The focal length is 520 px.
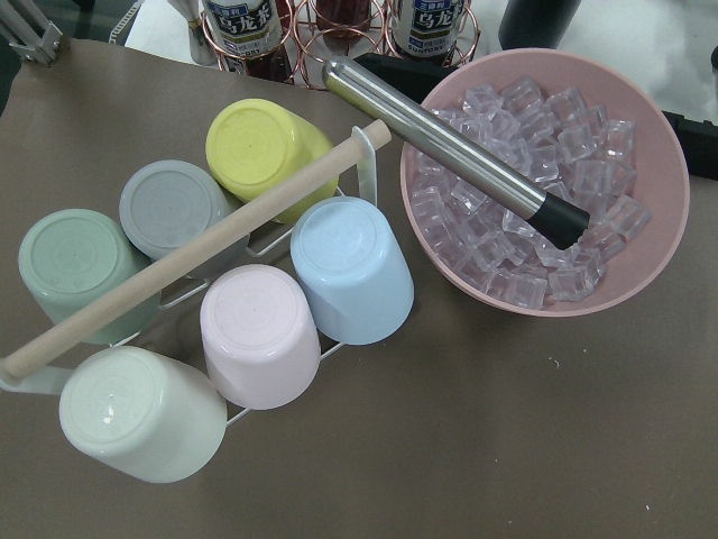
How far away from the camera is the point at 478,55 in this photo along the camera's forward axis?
1.993 ft

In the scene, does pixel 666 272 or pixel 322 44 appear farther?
pixel 322 44

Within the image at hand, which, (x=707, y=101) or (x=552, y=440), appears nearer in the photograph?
(x=552, y=440)

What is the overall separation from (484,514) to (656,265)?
0.728ft

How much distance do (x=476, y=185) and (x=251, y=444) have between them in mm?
262

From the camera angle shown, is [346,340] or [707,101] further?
[707,101]

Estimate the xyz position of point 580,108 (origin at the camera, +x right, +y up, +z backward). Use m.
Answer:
(0.172, 0.128, -0.405)

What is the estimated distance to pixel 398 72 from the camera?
0.444 metres

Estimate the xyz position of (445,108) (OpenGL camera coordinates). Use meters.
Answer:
(0.066, 0.126, -0.401)

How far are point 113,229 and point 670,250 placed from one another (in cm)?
34.9

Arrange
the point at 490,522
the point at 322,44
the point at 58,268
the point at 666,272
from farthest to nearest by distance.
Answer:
the point at 322,44
the point at 666,272
the point at 490,522
the point at 58,268

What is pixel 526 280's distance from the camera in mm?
383

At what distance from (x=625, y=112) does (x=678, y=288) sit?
0.157 meters

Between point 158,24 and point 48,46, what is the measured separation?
0.530ft

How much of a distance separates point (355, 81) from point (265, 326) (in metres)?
0.170

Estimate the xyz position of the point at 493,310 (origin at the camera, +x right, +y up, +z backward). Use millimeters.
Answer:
(112, -32, -436)

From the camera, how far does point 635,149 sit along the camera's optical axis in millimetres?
397

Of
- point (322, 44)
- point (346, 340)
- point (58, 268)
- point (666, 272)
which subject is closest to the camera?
point (58, 268)

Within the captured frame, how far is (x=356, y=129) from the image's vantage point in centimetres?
28.1

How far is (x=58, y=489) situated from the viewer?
1.338 ft

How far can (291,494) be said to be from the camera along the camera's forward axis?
404 millimetres

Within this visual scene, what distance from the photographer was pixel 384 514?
40.0 centimetres

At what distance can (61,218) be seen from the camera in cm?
29.0
